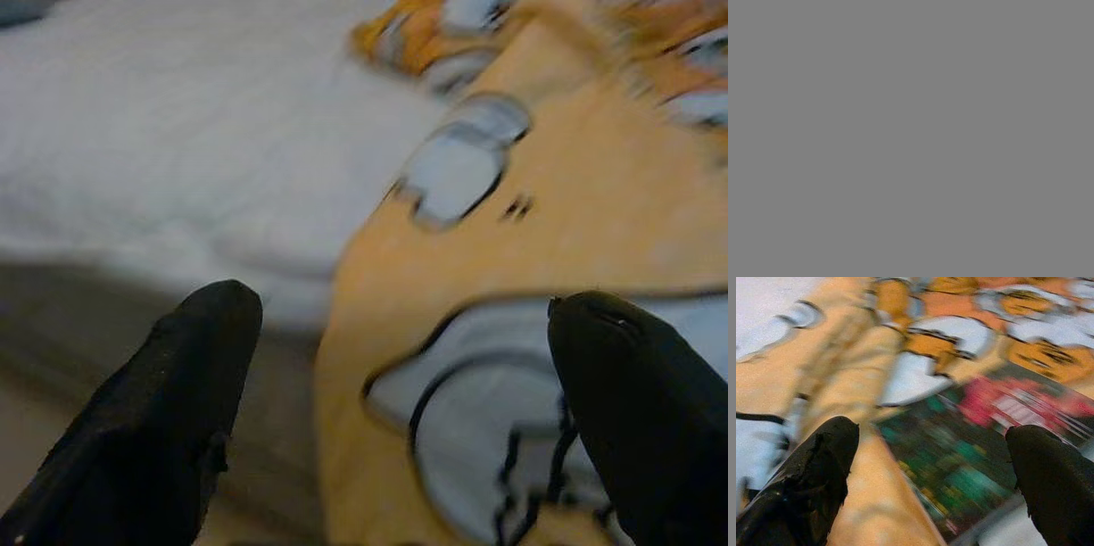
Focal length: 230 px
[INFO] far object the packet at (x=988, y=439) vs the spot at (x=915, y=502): The packet at (x=988, y=439).
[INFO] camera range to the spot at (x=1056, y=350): 349mm.
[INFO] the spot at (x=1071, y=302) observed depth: 491mm.
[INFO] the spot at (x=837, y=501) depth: 76mm.
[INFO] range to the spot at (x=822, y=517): 67mm.
